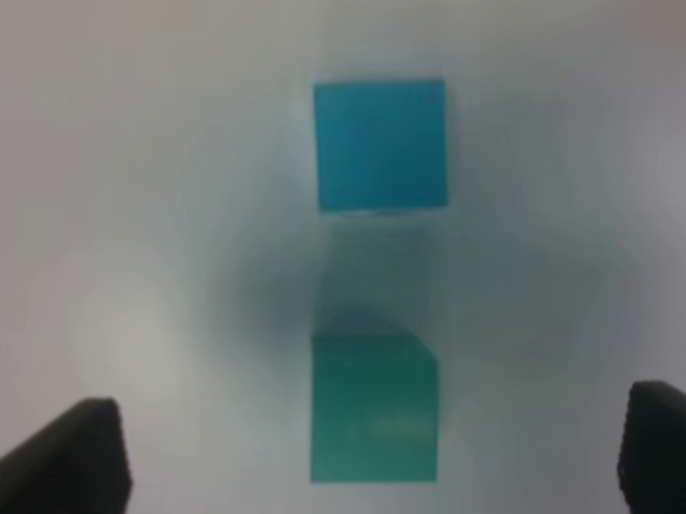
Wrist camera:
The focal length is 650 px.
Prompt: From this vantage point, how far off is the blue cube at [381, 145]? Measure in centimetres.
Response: 18.5 centimetres

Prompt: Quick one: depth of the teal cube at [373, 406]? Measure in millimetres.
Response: 190 millimetres

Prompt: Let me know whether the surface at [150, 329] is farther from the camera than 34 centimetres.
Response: no

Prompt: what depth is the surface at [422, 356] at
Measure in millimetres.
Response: 204 millimetres

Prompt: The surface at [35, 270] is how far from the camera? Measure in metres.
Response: 0.211 metres

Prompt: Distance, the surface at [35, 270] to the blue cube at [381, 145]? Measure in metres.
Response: 0.118 metres

